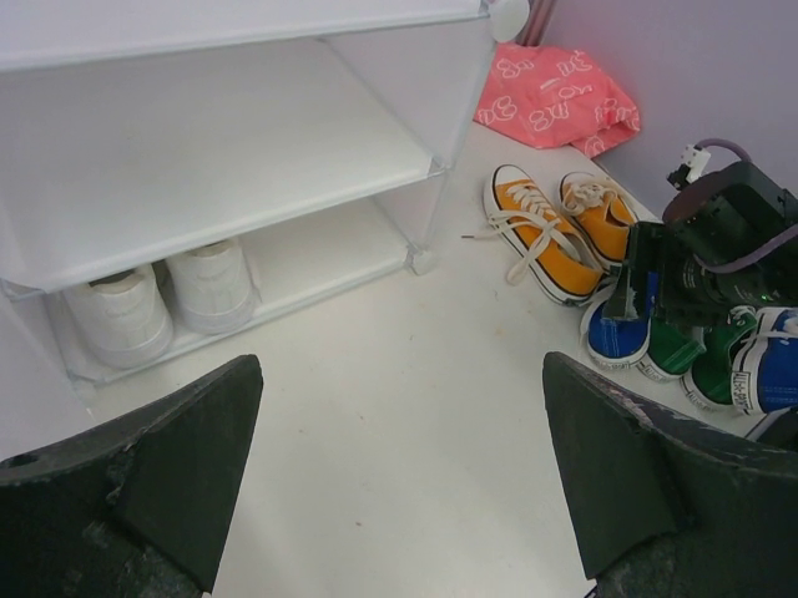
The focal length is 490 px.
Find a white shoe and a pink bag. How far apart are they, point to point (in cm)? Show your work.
White shoe: at (120, 314), depth: about 41.0 cm
Pink bag: at (546, 96), depth: about 82.4 cm
Gap across the image: about 60.1 cm
Depth gap = 82.4 - 41.0 = 41.4 cm
Distance = sqrt(gap across the image^2 + depth gap^2) = sqrt(60.1^2 + 41.4^2) = 73.0 cm
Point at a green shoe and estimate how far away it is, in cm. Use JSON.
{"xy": [675, 348], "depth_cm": 56.6}
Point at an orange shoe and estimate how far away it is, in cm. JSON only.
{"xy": [596, 206], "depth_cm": 65.0}
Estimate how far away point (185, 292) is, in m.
0.464
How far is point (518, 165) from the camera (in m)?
0.814
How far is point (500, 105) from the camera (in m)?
0.844
